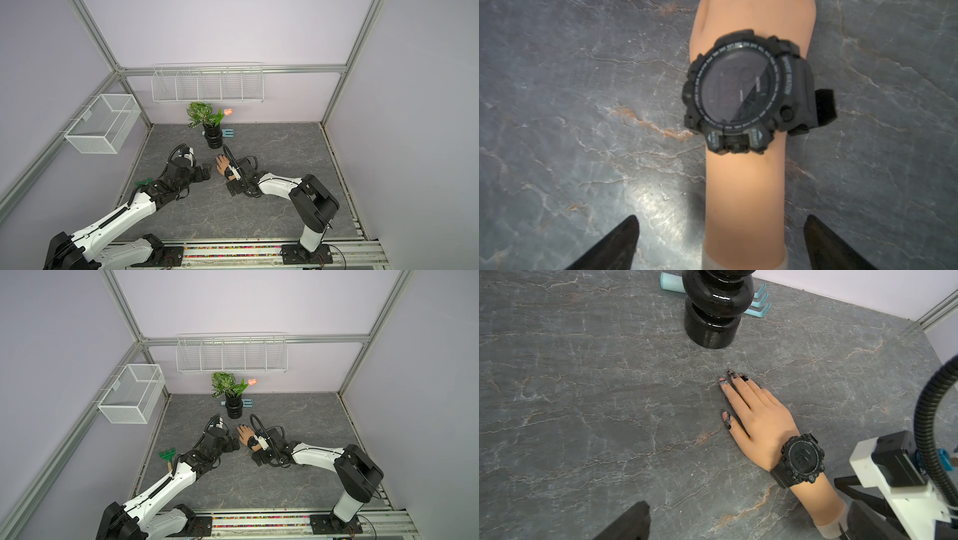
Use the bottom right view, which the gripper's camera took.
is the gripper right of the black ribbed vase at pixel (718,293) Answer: Yes
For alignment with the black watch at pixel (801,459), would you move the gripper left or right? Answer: I'm going with right.
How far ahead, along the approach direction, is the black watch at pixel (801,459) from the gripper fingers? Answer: It's 12.5 cm.
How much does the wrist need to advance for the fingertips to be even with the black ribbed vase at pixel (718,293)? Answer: Approx. 23.3 cm.
